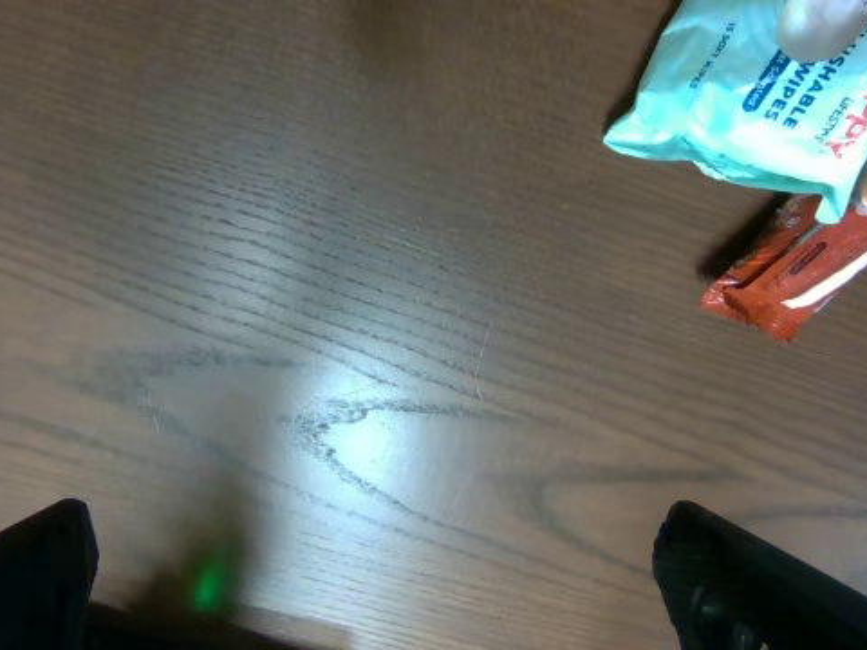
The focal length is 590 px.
[request] If objects were handed over in order from the top of the image to the bottom, which of the white strip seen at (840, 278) or the teal pack would be handed over last?
[reply] The white strip.
[request] Suppose the planner mirrors the frame horizontally. Which side, left or right, holds the teal pack?
[reply] Left.
[request] Would tapping the white strip from the right move it closer to the middle of the image?
[reply] Yes.
